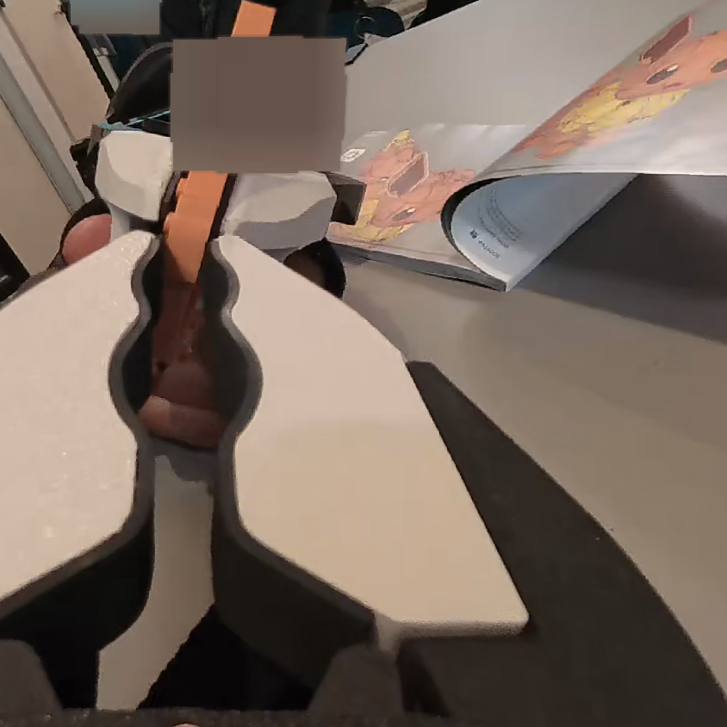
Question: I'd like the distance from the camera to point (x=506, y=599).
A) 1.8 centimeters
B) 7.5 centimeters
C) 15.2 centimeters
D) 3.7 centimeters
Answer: B) 7.5 centimeters

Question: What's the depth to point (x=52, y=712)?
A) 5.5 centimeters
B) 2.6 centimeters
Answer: A) 5.5 centimeters

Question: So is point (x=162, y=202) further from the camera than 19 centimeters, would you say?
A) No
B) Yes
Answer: A) No

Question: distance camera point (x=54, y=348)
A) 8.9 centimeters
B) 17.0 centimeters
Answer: A) 8.9 centimeters

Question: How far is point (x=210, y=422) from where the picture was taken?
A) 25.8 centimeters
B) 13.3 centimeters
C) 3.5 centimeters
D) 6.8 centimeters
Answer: A) 25.8 centimeters

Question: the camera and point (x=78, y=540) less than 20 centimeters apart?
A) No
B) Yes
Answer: B) Yes

